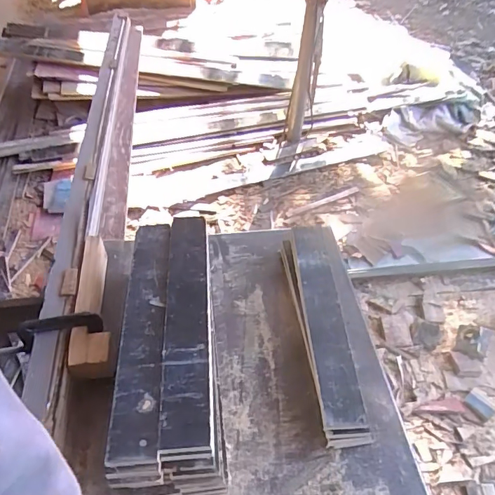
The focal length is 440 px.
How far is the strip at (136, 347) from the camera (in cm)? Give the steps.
Edge pixels: (145, 226), (130, 466)
Real size ≈ 35.1 cm
Size in the image = √((145 − 130)² + (466 − 226)²) = 240 px
Distance = focal length × real size ÷ size in the image = 440 × 35.1 ÷ 240 = 64.3 cm
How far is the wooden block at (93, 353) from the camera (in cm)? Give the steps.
Edge pixels: (84, 327), (84, 378)
Real size ≈ 8.4 cm
Size in the image = 378 − 327 = 51 px
Distance = focal length × real size ÷ size in the image = 440 × 8.4 ÷ 51 = 72.5 cm
